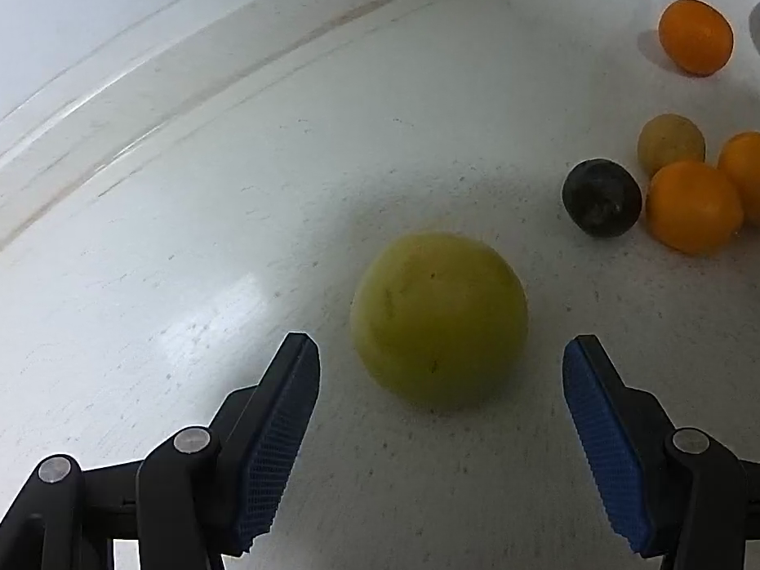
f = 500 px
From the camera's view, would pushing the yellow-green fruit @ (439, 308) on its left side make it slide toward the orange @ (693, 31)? Yes.
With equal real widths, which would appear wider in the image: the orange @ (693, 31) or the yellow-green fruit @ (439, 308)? The yellow-green fruit.
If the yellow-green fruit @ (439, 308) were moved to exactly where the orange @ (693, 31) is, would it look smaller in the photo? Yes.
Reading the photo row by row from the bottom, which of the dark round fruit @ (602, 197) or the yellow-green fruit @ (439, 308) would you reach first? The yellow-green fruit.
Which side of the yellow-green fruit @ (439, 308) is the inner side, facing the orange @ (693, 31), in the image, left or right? Right.
